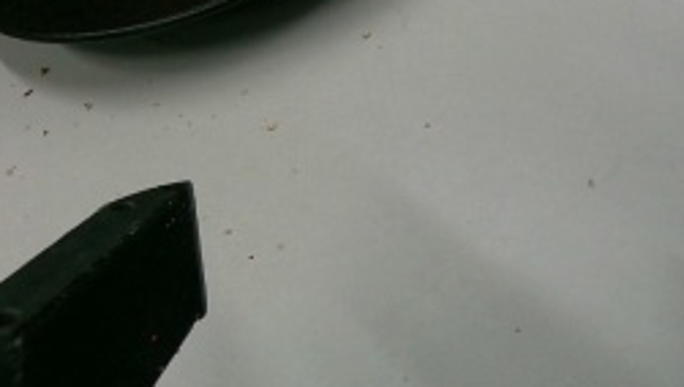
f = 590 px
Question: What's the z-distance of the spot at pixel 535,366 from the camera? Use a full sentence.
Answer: The spot at pixel 535,366 has a depth from the camera of 11.1cm.

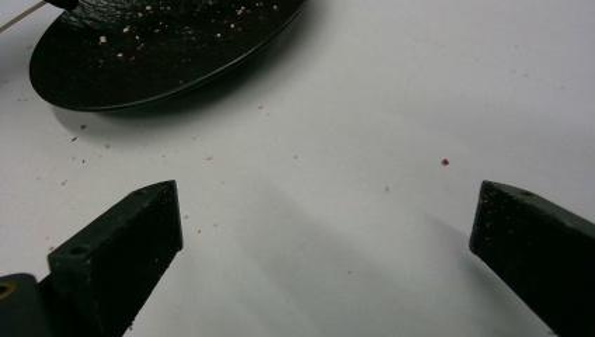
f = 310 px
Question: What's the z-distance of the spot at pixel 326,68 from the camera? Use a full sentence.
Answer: The spot at pixel 326,68 has a depth from the camera of 17.4cm.

